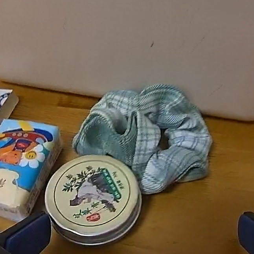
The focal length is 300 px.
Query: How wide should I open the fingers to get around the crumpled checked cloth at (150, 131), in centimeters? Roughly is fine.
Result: 8 cm
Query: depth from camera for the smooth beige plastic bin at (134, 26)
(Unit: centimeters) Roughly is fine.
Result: 16 cm
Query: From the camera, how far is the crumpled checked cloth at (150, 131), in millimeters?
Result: 170 mm
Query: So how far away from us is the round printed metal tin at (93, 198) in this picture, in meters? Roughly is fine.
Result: 0.15 m
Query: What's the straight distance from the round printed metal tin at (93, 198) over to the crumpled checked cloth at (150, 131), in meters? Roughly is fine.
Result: 0.05 m
